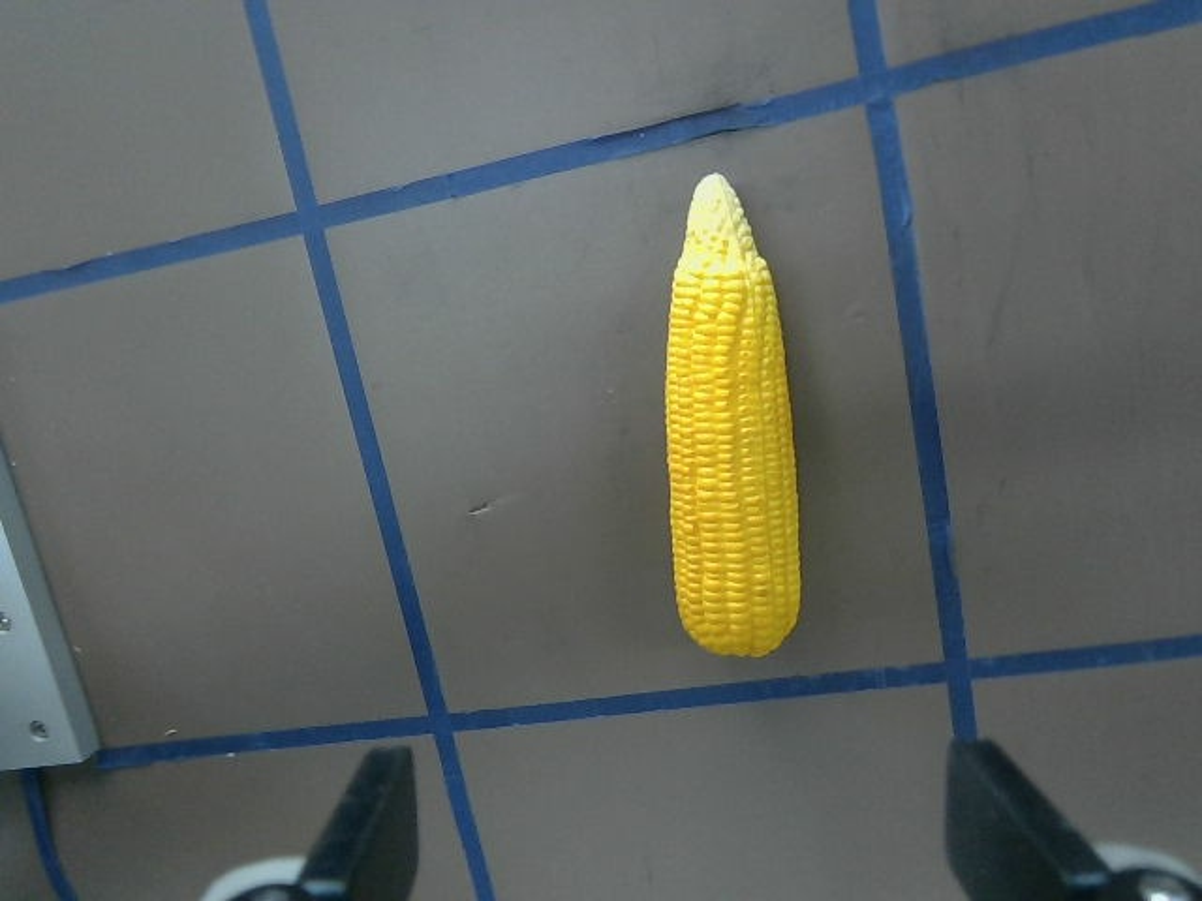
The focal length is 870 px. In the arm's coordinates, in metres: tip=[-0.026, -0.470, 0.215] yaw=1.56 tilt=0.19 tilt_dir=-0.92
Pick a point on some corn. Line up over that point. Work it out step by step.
Corn: at (733, 468)
Going straight down, the gripper lands at: (709, 505)
Error right in the picture ≈ 0.009 m
Error up in the picture ≈ 0.014 m
Picture right, in the arm's axes = (cos(yaw), sin(yaw)) = (cos(1.56), sin(1.56)) = (0.011, 1.000)
Picture up, in the arm's axes = (-sin(yaw), cos(yaw)) = (-1.000, 0.011)
Move = error right · picture right + error up · picture up = 0.009 · (0.011, 1.000) + 0.014 · (-1.000, 0.011) = (-0.014, 0.009) m
Target = tip + move = (-0.026, -0.470) + (-0.014, 0.009) = (-0.040, -0.461) m
Length of the move = √((-0.014)² + 0.009²) = 0.017 m
Lined up already (within 0.02 m)? 0.017 < 0.02, so yes
